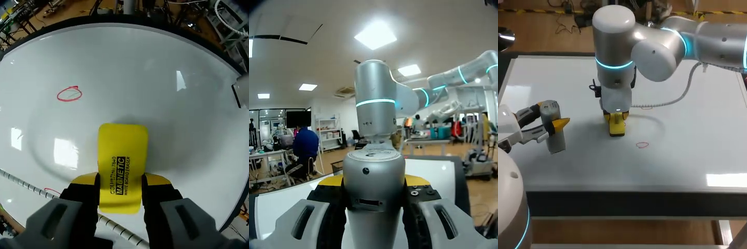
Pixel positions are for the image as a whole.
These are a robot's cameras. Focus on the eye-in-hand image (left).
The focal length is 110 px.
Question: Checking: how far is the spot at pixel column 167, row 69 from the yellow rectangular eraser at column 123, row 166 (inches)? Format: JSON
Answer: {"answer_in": 6}

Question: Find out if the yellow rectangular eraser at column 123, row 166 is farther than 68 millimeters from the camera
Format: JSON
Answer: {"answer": true}

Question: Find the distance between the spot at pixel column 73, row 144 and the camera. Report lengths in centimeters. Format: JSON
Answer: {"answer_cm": 13}

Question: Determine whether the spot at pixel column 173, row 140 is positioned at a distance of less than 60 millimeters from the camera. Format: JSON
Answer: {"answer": false}

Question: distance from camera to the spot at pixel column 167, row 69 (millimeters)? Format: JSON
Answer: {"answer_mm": 135}

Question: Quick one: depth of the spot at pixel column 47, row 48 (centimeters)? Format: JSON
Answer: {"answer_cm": 13}

